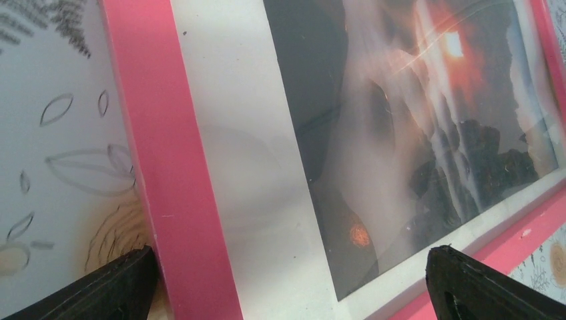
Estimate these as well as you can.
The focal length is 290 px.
| the surface at [261, 219] z distance from camera | 12.1 cm |
| the surface at [31, 112] depth | 8.9 cm |
| closer: the surface at [318, 201] or the surface at [196, 251] | the surface at [196, 251] |
| depth of the surface at [75, 18] | 9.9 cm |
| viewer distance to the surface at [217, 81] | 12.0 cm |
